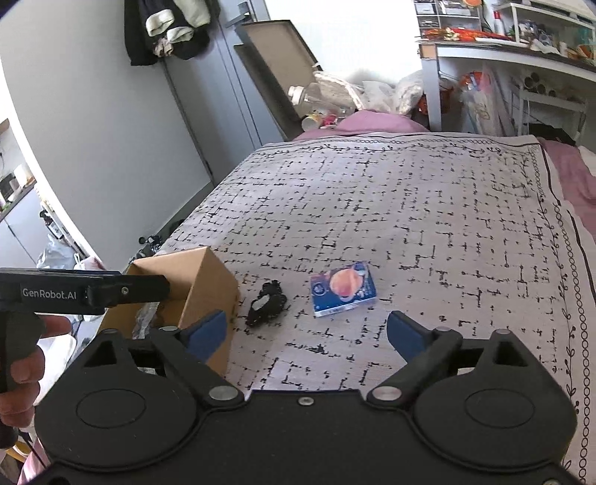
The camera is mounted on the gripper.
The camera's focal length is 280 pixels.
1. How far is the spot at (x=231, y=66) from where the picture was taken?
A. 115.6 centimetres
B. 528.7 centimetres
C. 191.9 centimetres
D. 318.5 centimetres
A. 115.6 centimetres
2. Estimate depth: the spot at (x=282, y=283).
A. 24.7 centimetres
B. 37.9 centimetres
B. 37.9 centimetres
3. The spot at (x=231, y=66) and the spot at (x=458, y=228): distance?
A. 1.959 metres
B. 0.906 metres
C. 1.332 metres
C. 1.332 metres
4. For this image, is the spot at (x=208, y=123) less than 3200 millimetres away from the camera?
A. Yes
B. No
A. Yes
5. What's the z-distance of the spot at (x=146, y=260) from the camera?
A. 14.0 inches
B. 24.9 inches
A. 14.0 inches
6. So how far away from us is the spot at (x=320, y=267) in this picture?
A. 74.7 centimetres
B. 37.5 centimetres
B. 37.5 centimetres
